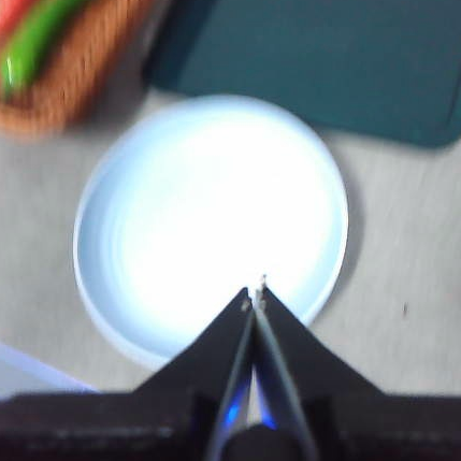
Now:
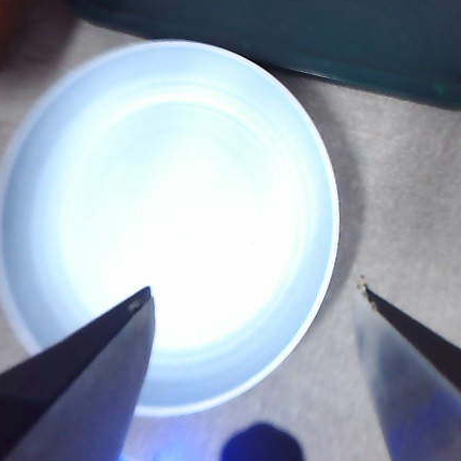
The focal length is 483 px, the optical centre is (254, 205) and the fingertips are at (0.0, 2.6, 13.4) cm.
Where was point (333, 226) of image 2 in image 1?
[342, 228]
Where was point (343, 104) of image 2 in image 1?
[349, 147]
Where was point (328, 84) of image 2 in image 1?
[339, 131]
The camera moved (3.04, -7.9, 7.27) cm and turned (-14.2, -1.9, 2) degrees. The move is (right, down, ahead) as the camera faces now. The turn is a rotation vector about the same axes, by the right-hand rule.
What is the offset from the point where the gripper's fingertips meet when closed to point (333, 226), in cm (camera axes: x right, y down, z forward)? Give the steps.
In image 1: (342, 228)
Lens distortion: small
Corrected for the turn = (342, 228) rotated by (14.2, 1.9, -2) degrees = (359, 103)
Shift in y = 103 - 226 = -123 px
Pixels from centre = 103 - 205 = -102 px
Depth = (focal length * move down - pixels from centre * move ahead) / shift = (483 * (-7.9) - (-102) * 7.27) / (-123) = (-3815.7 - (-741.54)) / (-123) = -3074.16 / (-123) = 25.0 cm
Right of the camera = (x - centre x) * depth / focal length = (333 - 254) * 25.0 / 483 = 4.1 cm
Down from the camera = (y - centre y) * depth / focal length = (226 - 205) * 25.0 / 483 = 1.1 cm
From the fingertips = (right, down, depth) - fingertips = (4.1, 1.1, 25.0) - (0.0, 2.6, 13.4) = (4.1, -1.5, 11.6) cm
Between the fingers? no
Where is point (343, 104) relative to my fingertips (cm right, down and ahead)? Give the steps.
In image 1: (349, 147)
Lens distortion: small
Corrected for the turn = (349, 147) rotated by (14.2, 1.9, -2) degrees = (368, 14)
Shift in y = 14 - 104 = -90 px
Pixels from centre = 14 - 205 = -191 px
Depth = (focal length * move down - pixels from centre * move ahead) / shift = (483 * (-7.9) - (-191) * 7.27) / (-90) = (-3815.7 - (-1388.57)) / (-90) = -2427.13 / (-90) = 27.0 cm
Right of the camera = (x - centre x) * depth / focal length = (343 - 254) * 27.0 / 483 = 5.0 cm
Down from the camera = (y - centre y) * depth / focal length = (104 - 205) * 27.0 / 483 = -5.6 cm
From the fingertips = (right, down, depth) - fingertips = (5.0, -5.6, 27.0) - (0.0, 2.6, 13.4) = (5.0, -8.2, 13.6) cm
Between the fingers? no
